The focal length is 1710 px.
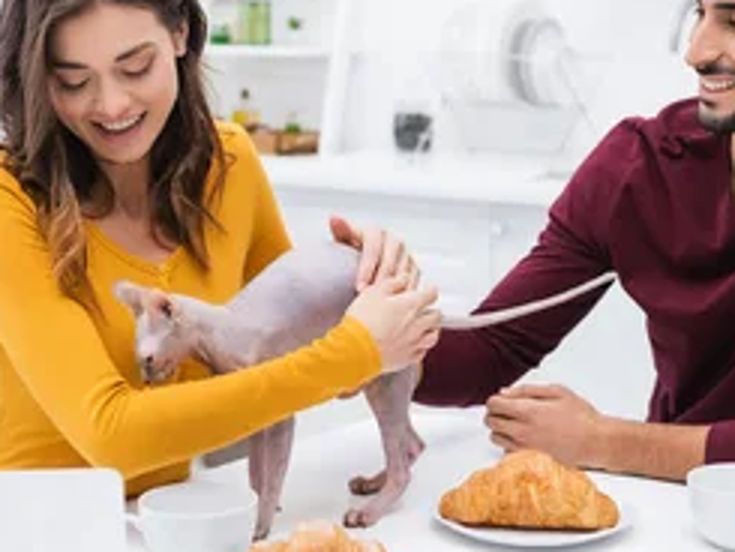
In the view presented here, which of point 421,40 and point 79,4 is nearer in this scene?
point 79,4

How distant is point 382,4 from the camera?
4630 millimetres

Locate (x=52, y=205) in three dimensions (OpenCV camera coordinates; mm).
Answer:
(-334, -75, 1808)

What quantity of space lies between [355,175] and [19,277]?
7.86 feet

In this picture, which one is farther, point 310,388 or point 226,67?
point 226,67

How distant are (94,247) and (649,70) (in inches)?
102

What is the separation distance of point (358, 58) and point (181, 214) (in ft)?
9.18

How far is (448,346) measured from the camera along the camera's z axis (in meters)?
2.08

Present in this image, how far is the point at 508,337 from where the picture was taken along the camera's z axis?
211 cm

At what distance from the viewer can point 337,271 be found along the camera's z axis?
1751mm

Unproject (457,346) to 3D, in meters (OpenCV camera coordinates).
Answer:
(0.11, 0.09, 2.08)

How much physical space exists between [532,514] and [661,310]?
492 mm

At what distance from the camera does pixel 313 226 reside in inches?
166

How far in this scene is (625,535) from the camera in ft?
5.46

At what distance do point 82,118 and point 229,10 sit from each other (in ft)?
10.3

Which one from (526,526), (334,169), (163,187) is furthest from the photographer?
(334,169)

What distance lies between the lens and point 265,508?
168 cm

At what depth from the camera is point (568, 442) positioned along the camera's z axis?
1848mm

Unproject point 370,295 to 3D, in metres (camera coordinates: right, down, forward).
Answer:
(0.00, 0.02, 1.72)

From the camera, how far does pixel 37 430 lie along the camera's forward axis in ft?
5.99

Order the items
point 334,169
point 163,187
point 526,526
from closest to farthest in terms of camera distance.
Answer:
point 526,526, point 163,187, point 334,169

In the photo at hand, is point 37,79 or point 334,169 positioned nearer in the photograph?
point 37,79

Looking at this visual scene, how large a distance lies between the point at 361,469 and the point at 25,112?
20.9 inches
